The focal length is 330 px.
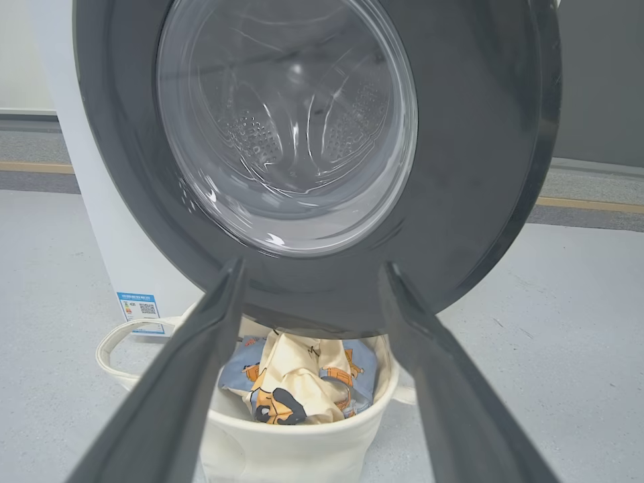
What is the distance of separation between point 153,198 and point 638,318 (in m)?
1.229

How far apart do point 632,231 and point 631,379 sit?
91.5 centimetres

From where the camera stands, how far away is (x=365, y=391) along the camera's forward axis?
44.1 cm

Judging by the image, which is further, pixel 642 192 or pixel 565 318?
pixel 642 192

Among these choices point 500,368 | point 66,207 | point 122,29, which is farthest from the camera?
point 66,207

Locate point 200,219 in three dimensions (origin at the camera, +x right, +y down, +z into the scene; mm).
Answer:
(-173, -31, 465)

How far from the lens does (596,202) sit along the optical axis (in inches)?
49.48

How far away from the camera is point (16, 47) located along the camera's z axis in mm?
1073

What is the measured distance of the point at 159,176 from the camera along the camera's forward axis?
434mm

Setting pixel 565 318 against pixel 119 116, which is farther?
pixel 565 318

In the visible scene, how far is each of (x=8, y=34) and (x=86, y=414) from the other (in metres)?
1.321

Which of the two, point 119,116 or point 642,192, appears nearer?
point 119,116

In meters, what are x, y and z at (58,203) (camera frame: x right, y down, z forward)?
(-0.919, -0.132, 1.113)

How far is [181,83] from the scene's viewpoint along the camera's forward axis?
39.6 centimetres

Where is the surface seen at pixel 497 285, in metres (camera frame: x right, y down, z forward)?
(0.515, 0.130, 0.954)

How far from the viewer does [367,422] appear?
381 mm

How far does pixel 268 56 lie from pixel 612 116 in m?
1.711

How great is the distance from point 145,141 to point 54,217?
902mm

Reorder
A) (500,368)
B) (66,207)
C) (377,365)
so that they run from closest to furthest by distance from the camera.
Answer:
(377,365) → (500,368) → (66,207)

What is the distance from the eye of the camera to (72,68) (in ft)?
1.244

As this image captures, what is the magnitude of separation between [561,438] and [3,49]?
1.951m

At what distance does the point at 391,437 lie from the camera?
56.8 centimetres

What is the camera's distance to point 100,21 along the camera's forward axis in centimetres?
33.2
